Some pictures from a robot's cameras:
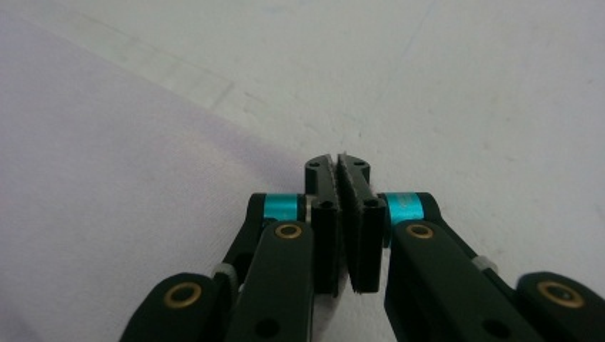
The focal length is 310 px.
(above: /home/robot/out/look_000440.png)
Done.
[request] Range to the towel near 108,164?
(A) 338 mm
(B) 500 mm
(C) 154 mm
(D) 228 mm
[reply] (C)
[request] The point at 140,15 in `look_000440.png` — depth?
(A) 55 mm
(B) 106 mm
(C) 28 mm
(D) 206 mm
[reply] (D)
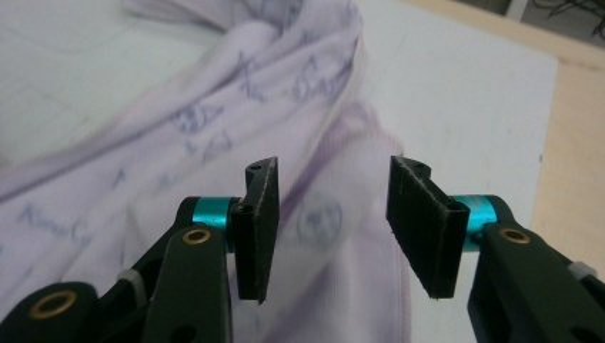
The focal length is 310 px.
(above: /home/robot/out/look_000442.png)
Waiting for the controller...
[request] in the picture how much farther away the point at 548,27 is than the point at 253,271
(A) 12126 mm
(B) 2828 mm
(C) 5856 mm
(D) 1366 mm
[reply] (D)
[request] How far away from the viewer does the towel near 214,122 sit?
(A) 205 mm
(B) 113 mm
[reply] (A)
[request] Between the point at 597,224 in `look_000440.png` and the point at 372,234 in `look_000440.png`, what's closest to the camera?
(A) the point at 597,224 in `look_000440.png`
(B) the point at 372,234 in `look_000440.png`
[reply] (B)
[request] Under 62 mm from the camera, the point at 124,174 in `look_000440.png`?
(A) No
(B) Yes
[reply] (A)
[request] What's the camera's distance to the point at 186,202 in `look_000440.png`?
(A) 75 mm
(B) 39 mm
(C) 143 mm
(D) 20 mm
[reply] (C)
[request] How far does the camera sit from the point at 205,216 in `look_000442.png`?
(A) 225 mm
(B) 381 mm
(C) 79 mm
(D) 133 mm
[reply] (C)
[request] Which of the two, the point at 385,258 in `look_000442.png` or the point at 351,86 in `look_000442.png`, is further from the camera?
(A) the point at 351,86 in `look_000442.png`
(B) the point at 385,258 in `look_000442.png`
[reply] (A)
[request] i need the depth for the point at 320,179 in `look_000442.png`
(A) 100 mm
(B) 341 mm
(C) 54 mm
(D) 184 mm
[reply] (D)
